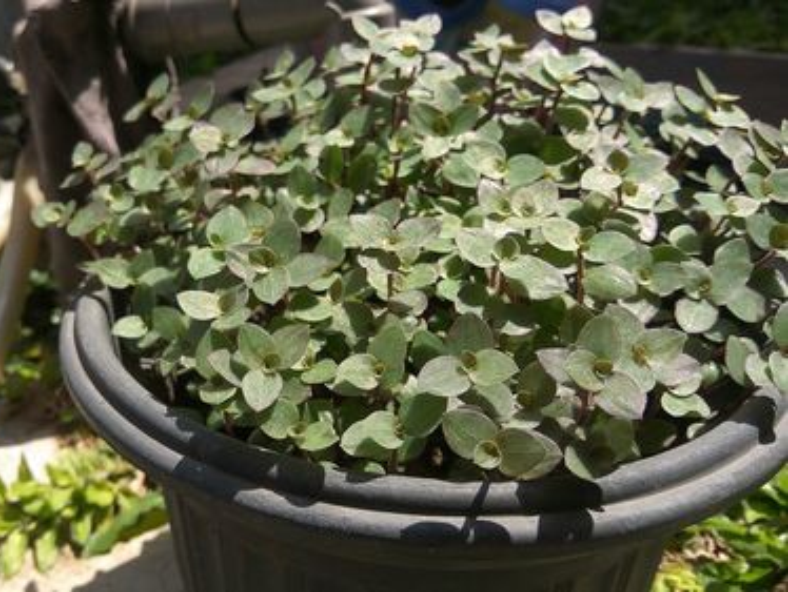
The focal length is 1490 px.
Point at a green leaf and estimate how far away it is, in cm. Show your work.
Location: (730, 270)
Edge pixels: (717, 302), (742, 239)
Apparent span = √((742 - 717)² + (302 - 239)²) = 68 px
Physical span ≈ 2.4 cm
Distance from the camera = focal length · physical span / apparent span = 1490 · 2.4 / 68 = 52.6 cm
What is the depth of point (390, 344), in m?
0.502
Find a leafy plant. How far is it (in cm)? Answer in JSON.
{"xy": [36, 515], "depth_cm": 71.0}
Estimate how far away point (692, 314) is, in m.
0.514
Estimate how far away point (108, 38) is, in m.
0.696
